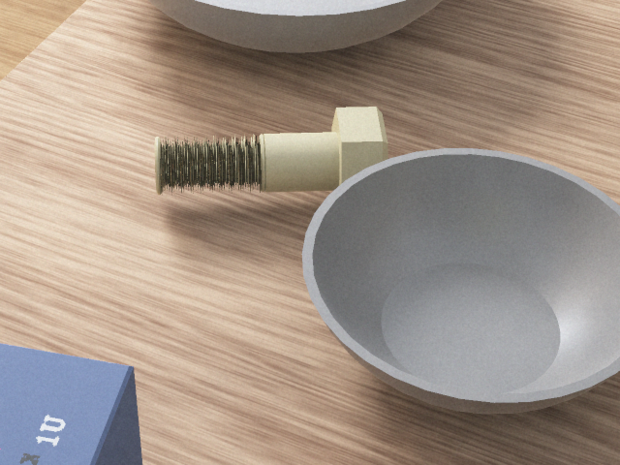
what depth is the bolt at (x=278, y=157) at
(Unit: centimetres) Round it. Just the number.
42
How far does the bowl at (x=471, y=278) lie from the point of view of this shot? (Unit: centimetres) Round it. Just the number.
41
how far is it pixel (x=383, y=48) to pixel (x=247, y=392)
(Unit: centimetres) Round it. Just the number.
18
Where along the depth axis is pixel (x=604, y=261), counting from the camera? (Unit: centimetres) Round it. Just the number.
39
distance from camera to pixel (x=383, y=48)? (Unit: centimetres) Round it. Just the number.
50
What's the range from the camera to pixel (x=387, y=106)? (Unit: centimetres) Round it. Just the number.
48
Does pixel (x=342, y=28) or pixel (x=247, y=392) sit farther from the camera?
pixel (x=342, y=28)
